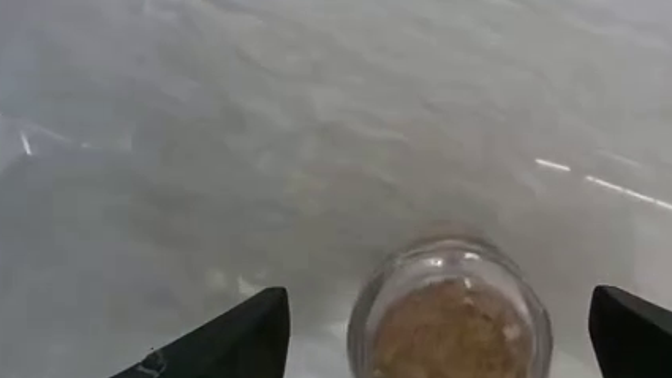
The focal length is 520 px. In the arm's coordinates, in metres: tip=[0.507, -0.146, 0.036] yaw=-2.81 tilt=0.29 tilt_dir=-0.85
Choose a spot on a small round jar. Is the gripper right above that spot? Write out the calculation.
Small round jar: pixel (451, 351)
Where the gripper would land: (454, 308)
Error right in the picture ≈ -0.001 m
Error up in the picture ≈ -0.010 m
Picture right, in the arm's axes = (cos(yaw), sin(yaw)) = (cos(-2.81), sin(-2.81)) = (-0.946, -0.326)
Picture up, in the arm's axes = (-sin(yaw), cos(yaw)) = (0.326, -0.946)
Move = error right · picture right + error up · picture up = -0.001 · (-0.946, -0.326) + (-0.010) · (0.326, -0.946) = (-0.002, 0.010) m
New position = tip + move = (0.507, -0.146) + (-0.002, 0.010) = (0.505, -0.136) m
Length of the move = √((-0.002)² + 0.010²) = 0.010 m
Lined up (within 0.02 m)? 0.010 < 0.02, so yes
